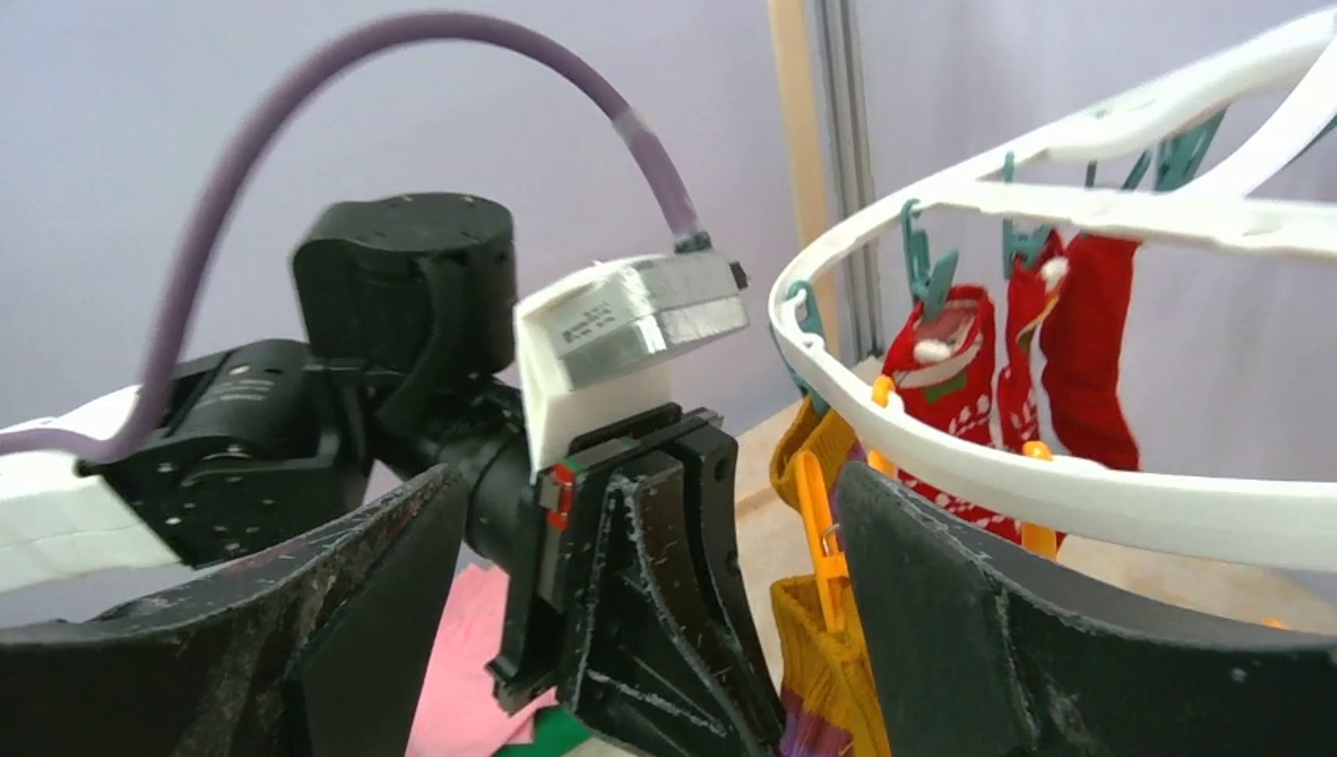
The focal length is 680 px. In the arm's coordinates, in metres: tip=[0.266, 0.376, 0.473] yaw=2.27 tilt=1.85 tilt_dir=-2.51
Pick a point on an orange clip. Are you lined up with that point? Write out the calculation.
Orange clip: at (833, 606)
Where the gripper would land, going straight down: (721, 714)
Offset right in the image ≈ 0.037 m
Offset up in the image ≈ 0.013 m
Image right, in the arm's axes = (cos(yaw), sin(yaw)) = (cos(2.27), sin(2.27)) = (-0.644, 0.765)
Image up, in the arm's axes = (-sin(yaw), cos(yaw)) = (-0.765, -0.644)
Move = offset right × image right + offset up × image up = 0.037 × (-0.644, 0.765) + 0.013 × (-0.765, -0.644) = (-0.034, 0.020) m
New position = tip + move = (0.266, 0.376) + (-0.034, 0.020) = (0.232, 0.396) m
Length of the move = √((-0.034)² + 0.020²) = 0.039 m
Lined up (within 0.02 m)? 0.039 ≥ 0.02, so no
